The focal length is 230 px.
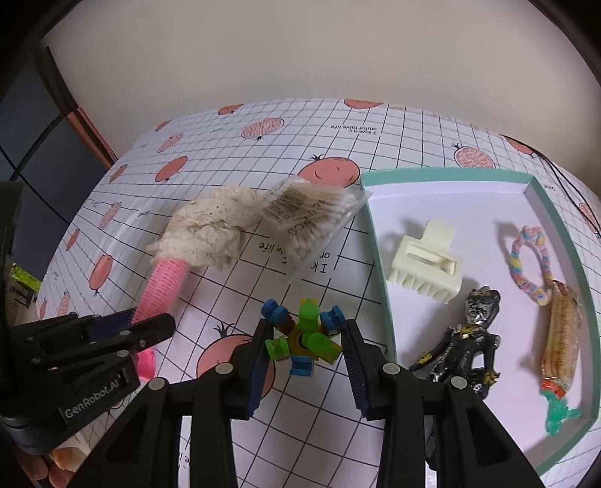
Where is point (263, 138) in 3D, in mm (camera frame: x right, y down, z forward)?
(-61, -189, 309)

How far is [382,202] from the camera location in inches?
8.08

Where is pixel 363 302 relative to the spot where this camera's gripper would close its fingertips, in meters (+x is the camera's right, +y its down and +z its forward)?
(0.043, -0.007, 0.040)

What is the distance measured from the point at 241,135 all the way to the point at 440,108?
36.4 cm

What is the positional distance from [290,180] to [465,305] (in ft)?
0.598

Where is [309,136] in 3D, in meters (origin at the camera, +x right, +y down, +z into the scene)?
(0.008, -0.178, 0.287)

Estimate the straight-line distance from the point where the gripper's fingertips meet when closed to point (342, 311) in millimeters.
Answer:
49

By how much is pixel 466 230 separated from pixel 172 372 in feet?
0.976

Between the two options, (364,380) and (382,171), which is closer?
(364,380)

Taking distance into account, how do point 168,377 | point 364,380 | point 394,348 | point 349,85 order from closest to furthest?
point 364,380, point 394,348, point 168,377, point 349,85

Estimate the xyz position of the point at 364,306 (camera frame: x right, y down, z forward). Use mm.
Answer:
(45, 32, 168)

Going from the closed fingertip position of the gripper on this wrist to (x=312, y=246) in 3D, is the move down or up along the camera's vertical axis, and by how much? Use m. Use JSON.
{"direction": "up", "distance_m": 0.049}

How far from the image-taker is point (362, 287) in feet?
0.574

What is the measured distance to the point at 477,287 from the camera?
5.86 inches

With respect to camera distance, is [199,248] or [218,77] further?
[218,77]

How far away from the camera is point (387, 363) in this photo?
7.9 cm

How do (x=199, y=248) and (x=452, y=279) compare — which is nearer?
(x=452, y=279)

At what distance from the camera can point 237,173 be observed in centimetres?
27.7

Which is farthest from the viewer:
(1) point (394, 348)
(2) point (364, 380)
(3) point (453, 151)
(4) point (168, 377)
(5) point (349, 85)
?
(5) point (349, 85)

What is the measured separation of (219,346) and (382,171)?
0.675 feet

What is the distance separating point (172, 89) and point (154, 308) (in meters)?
0.716

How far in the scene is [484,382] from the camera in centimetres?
8.5

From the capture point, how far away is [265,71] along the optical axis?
367 millimetres

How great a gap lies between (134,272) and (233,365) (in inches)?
9.69

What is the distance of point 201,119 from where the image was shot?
430 millimetres

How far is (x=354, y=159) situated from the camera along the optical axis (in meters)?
0.247

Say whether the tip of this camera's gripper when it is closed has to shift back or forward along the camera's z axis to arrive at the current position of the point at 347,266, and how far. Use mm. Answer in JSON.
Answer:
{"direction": "forward", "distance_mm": 56}
